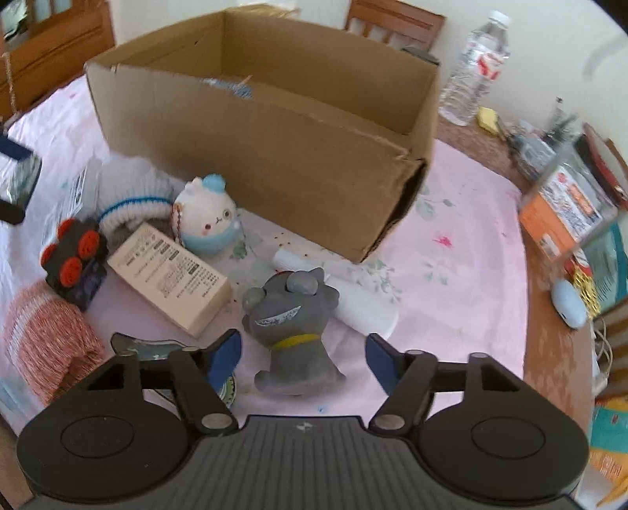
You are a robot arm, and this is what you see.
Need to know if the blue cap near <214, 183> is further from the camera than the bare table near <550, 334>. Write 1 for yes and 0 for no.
0
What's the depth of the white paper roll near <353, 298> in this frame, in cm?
about 18.4 cm
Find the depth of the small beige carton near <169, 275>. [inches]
about 6.5 in
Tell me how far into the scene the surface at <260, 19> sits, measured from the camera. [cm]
about 25.9 cm
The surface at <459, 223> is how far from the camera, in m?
about 0.262 m
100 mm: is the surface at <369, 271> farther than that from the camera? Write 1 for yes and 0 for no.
1
